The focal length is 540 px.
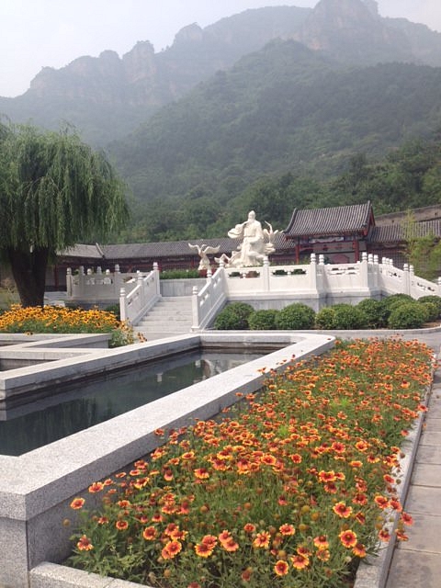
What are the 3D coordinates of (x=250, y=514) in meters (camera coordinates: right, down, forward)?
(0.13, 0.96, 2.37)

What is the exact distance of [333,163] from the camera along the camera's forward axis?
193ft

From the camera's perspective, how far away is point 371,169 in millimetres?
44719

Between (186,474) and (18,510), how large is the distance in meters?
0.90

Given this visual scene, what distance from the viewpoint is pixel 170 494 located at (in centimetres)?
254

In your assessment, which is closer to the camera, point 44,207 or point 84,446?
point 84,446

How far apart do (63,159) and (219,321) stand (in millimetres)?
6427

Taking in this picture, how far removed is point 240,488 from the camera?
97.7 inches

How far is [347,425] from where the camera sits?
145 inches

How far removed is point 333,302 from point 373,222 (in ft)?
52.9

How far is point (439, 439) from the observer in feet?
15.0

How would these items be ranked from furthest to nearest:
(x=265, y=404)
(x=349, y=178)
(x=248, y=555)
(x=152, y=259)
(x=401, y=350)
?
(x=349, y=178) > (x=152, y=259) > (x=401, y=350) > (x=265, y=404) > (x=248, y=555)

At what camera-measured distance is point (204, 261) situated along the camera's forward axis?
21062mm

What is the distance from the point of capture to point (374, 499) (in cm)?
243

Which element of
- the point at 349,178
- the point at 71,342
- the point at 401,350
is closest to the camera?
the point at 401,350

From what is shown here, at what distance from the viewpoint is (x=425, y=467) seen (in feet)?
13.0

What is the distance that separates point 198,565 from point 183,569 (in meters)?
0.19

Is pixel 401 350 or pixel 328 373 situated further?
pixel 401 350

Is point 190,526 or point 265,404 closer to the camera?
point 190,526

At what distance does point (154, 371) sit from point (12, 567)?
5.46 m

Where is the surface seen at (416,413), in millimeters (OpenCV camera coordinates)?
(1569, 959, 4359)

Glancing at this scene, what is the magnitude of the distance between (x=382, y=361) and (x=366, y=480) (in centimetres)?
366

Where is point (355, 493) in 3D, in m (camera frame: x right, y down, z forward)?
(0.60, 0.88, 2.41)
